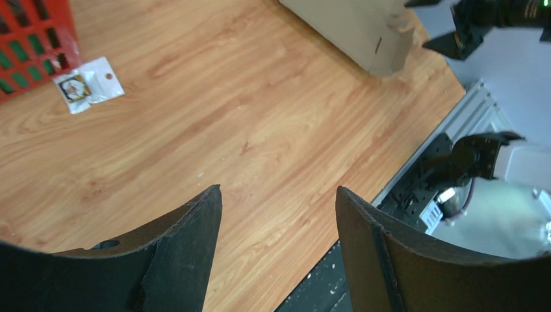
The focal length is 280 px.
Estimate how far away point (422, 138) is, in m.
0.56
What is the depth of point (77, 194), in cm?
32.4
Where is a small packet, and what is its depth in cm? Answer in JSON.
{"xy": [88, 86], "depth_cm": 34.1}
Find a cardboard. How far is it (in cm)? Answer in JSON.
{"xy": [362, 25], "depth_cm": 53.5}
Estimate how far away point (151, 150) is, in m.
0.36
